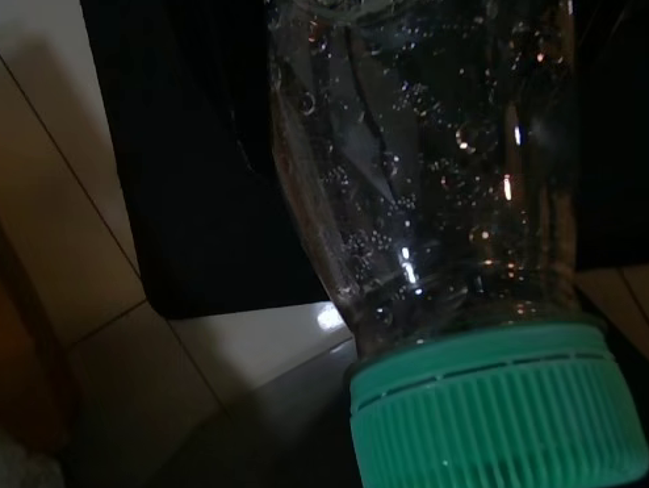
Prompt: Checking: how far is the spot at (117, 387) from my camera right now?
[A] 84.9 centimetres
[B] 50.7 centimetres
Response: A

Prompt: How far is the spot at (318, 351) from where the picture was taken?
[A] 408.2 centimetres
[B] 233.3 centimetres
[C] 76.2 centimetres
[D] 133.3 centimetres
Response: C

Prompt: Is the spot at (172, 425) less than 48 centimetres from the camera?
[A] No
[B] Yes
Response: A

